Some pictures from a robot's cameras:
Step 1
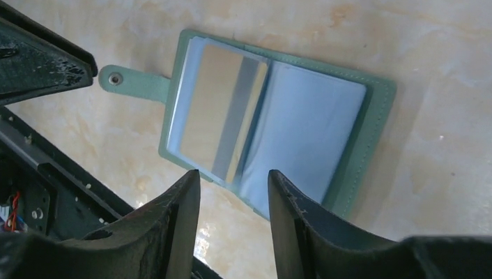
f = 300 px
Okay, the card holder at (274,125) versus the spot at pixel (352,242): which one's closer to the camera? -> The spot at pixel (352,242)
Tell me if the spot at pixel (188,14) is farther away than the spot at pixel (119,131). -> Nope
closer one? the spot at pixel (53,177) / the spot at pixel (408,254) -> The spot at pixel (408,254)
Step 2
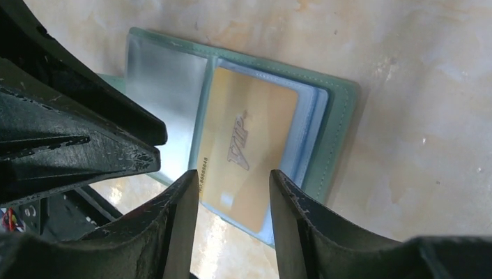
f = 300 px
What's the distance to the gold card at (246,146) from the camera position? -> About 171 mm
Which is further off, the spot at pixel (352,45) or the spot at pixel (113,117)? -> The spot at pixel (113,117)
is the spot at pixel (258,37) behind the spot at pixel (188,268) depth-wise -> Yep
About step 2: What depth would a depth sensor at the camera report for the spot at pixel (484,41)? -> About 115 mm
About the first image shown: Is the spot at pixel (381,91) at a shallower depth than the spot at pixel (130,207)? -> Yep
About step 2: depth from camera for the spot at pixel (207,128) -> About 185 mm
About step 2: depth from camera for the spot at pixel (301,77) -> About 154 mm
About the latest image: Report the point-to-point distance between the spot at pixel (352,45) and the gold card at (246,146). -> About 75 mm
